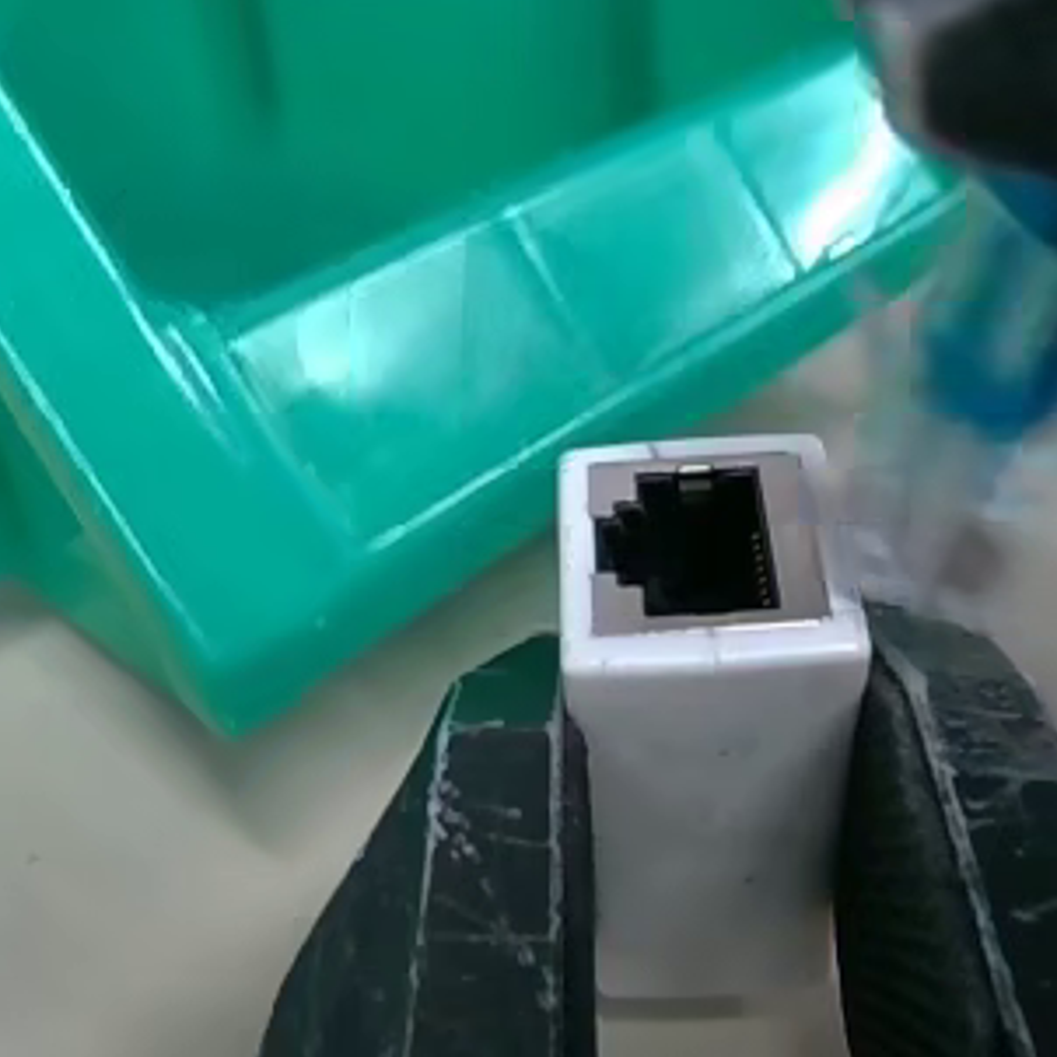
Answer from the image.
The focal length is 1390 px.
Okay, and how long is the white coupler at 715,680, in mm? 38 millimetres
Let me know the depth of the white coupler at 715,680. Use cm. 8 centimetres
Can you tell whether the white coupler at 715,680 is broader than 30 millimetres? No
